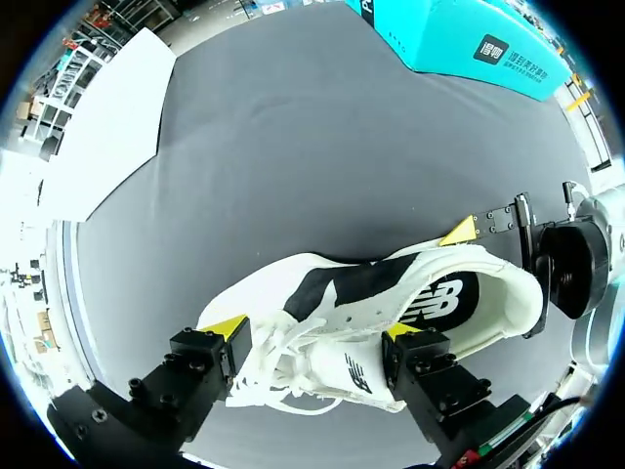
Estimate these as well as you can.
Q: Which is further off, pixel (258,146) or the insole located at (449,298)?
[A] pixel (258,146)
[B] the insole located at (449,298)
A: A
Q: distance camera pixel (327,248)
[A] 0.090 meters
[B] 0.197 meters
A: B
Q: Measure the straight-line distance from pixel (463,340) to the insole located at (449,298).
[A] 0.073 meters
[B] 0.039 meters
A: B
